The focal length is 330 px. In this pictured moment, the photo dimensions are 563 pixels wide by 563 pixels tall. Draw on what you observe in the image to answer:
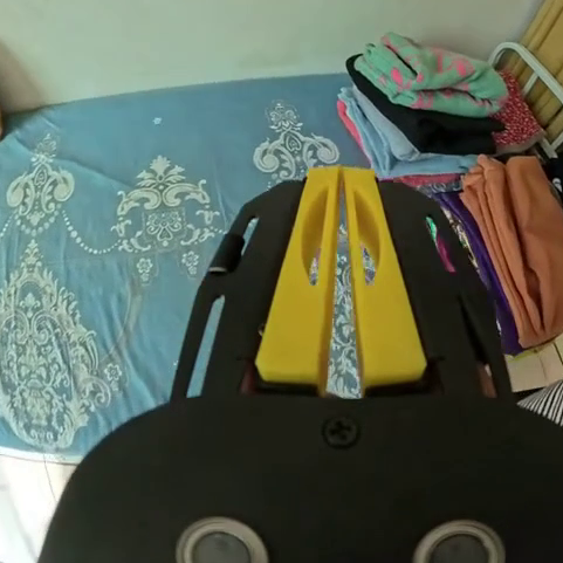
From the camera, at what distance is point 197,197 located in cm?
109.2

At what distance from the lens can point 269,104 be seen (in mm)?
1236

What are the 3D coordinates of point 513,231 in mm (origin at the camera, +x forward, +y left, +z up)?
(759, -637, 105)

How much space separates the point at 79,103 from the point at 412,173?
1.443 m

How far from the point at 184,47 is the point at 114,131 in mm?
448

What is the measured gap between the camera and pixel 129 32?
963mm

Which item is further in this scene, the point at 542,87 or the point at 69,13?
the point at 542,87

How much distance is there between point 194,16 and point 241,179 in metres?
0.668

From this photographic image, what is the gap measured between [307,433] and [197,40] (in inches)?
56.67

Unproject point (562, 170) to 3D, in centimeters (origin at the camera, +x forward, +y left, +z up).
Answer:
(88.3, -104.8, 34.9)

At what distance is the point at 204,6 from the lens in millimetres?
918

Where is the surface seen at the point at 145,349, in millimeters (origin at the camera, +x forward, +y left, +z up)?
(945, 395, -212)

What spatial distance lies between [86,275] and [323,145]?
3.204 feet

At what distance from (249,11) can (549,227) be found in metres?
1.340

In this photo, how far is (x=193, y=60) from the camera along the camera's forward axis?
3.805 ft

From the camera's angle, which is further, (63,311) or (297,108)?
(297,108)

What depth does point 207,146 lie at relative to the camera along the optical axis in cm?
115.5

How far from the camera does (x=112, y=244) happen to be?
3.339 ft

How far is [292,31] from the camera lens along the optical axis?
1.083 meters

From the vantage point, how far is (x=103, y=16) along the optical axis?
866 mm
